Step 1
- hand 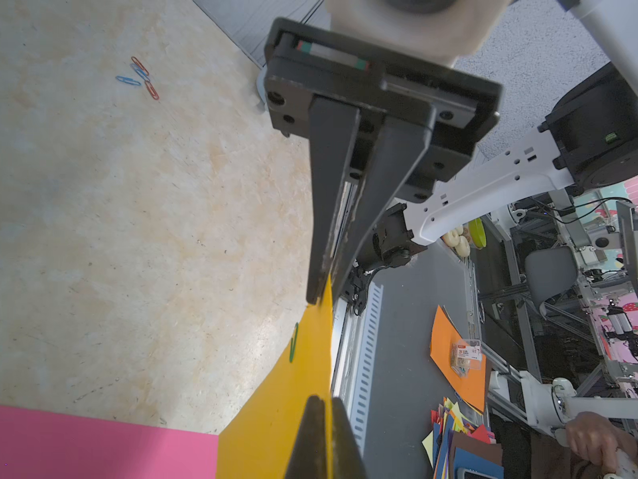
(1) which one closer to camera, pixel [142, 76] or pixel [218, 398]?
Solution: pixel [218, 398]
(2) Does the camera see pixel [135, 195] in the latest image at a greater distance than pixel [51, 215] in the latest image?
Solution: Yes
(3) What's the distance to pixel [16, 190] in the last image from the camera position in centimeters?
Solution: 25.8
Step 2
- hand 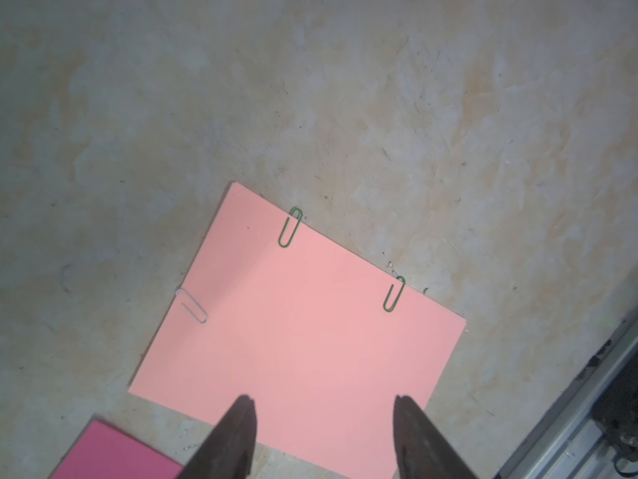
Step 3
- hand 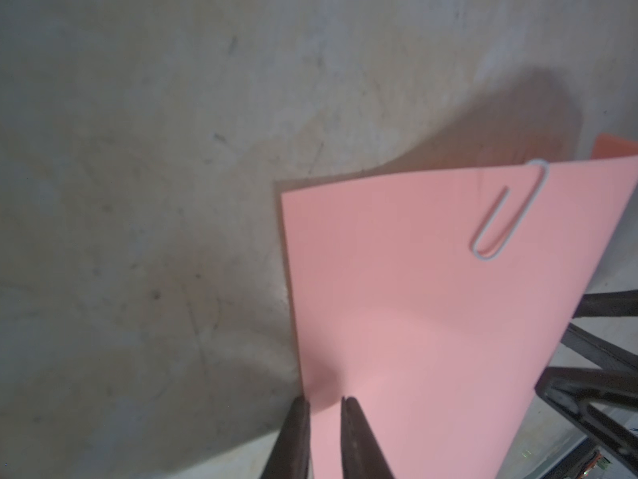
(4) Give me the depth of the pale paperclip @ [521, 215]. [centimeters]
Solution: 9.6
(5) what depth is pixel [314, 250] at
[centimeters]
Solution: 7.1
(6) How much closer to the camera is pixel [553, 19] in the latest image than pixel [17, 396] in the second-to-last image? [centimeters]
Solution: 7.3
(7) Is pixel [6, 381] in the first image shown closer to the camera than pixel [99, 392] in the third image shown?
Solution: No
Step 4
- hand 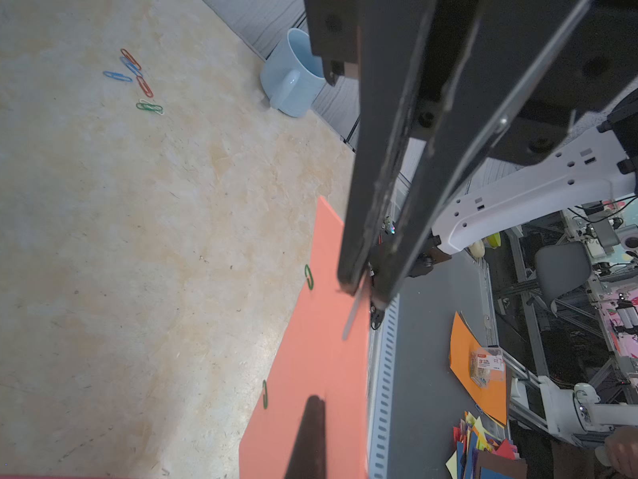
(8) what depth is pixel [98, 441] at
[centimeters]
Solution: 20.8
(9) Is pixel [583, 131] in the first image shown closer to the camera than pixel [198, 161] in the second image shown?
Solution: No
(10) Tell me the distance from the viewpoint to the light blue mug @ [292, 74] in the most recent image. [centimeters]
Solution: 44.6
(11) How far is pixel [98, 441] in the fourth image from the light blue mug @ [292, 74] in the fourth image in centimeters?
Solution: 48.7
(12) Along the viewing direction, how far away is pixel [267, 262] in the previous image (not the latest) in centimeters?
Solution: 6.7
